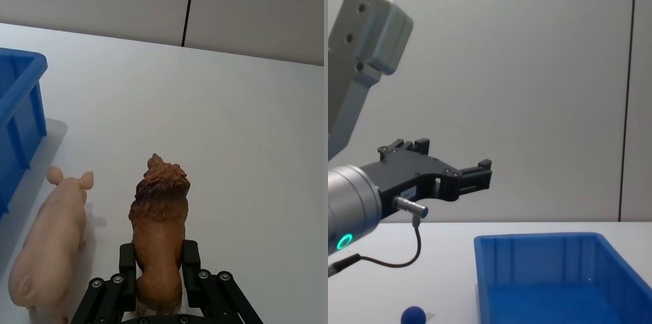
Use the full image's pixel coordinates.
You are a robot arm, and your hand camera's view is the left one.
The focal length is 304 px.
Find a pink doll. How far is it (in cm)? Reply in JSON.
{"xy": [55, 245], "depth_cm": 15.4}
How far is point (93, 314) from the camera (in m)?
0.13
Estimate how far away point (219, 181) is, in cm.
27.2
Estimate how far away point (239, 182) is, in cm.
27.3
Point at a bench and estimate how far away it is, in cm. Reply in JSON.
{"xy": [274, 160], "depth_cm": 29.9}
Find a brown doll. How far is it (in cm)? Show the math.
Location: (159, 213)
Edges: (133, 234), (184, 237)
Span in pixels = sqrt((184 - 133)^2 + (237 - 234)^2) = 51 px
True span: about 2.8 cm
Depth = focal length * true span / span in pixels = 304 * 2.8 / 51 = 16.7 cm
